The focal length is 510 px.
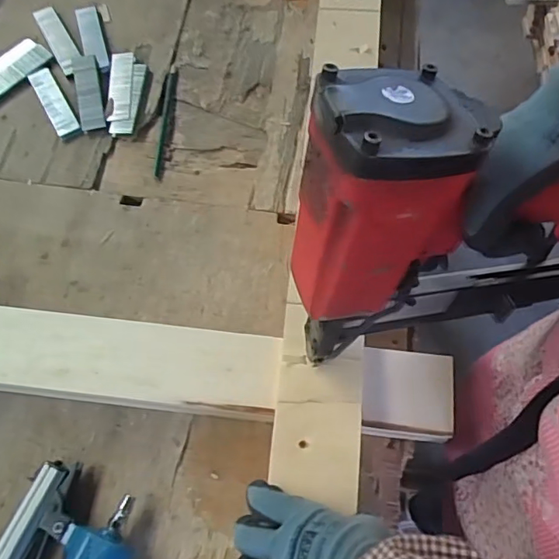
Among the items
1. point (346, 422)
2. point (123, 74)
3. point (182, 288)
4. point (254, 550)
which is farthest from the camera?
point (123, 74)

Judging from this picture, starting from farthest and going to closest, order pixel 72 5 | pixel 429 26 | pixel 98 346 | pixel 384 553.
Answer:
pixel 429 26 → pixel 72 5 → pixel 98 346 → pixel 384 553

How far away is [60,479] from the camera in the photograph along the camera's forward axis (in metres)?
0.45

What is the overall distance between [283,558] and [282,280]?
10.41 inches

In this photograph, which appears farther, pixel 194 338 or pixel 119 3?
pixel 119 3

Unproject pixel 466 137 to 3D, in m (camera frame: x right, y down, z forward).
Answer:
(0.091, -0.069, 0.249)

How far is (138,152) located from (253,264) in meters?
0.20

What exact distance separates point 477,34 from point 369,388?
141.9 centimetres

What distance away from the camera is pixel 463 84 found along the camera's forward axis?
59.46 inches

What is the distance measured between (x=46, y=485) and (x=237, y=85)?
483mm

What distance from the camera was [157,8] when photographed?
0.68 m

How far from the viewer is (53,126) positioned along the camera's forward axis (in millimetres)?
607

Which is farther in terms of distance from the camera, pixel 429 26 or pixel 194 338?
pixel 429 26

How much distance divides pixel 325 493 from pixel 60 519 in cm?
22.8

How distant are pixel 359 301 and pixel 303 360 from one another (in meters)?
0.13

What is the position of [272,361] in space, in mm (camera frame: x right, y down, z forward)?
(-7, 74, 463)

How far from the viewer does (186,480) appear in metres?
0.47

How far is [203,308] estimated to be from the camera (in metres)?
0.53

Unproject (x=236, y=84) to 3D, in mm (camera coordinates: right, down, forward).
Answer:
(-53, -242, 634)

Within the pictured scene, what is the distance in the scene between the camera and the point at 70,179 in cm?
58.3

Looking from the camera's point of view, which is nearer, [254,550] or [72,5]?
[254,550]

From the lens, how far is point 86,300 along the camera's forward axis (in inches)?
20.80

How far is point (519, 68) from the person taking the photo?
4.971 feet
